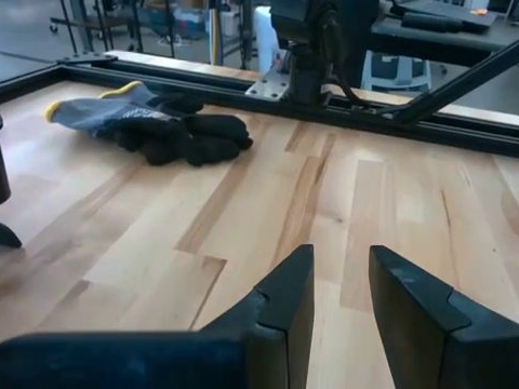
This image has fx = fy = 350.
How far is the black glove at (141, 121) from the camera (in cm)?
39.1
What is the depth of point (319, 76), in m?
0.459
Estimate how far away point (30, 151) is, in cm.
35.2
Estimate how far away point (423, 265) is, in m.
0.282
